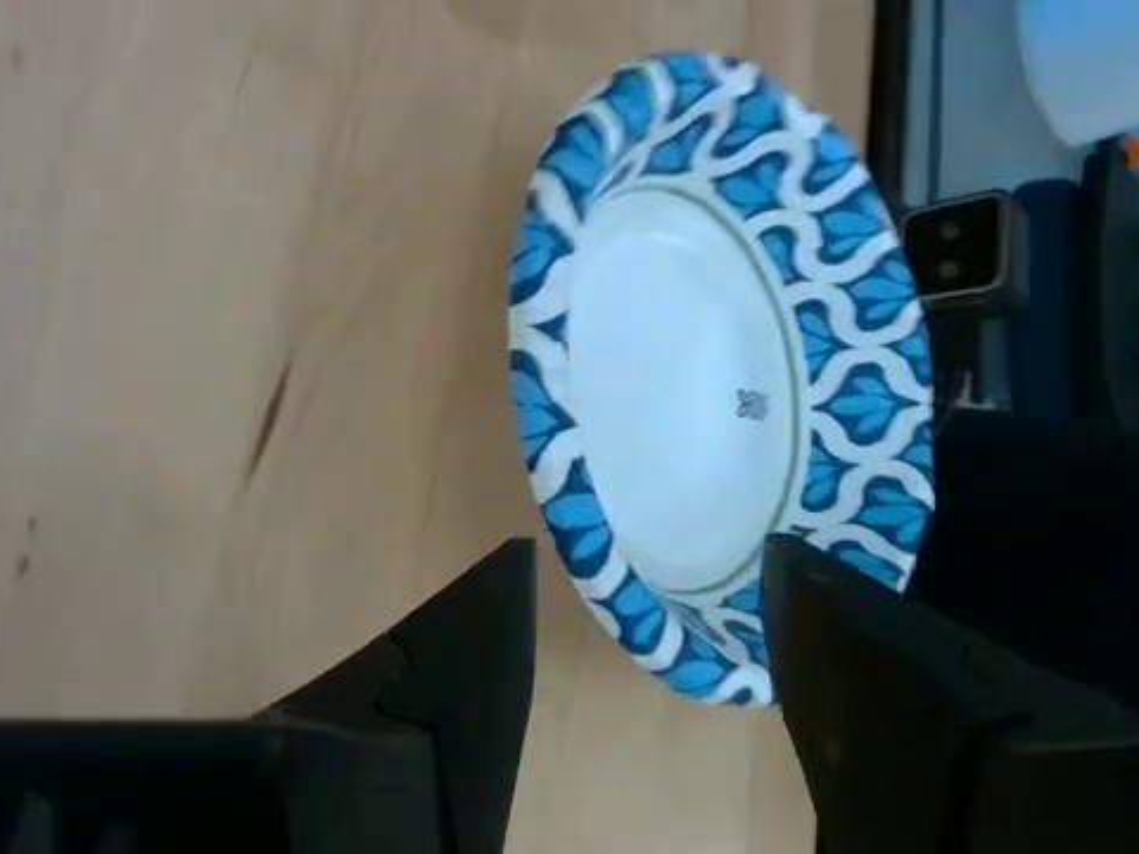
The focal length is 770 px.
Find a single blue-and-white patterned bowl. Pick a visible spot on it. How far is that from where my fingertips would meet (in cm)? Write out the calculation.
Where the fingertips would meet: pixel (633, 568), depth: about 11.0 cm
Single blue-and-white patterned bowl: pixel (710, 440), depth: about 26.8 cm
Forward = object depth - fingertip depth = 26.8 - 11.0 = 15.8 cm
Right of the fingertips: about 4.1 cm
Down from the fingertips: about -1.7 cm
Total distance = sqrt(forward^2 + right^2 + down^2) = sqrt(15.8^2 + 4.1^2 + (-1.7)^2) = 16.4 cm
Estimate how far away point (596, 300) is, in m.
0.235
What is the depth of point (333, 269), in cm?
18.8
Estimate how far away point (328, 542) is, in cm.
18.3
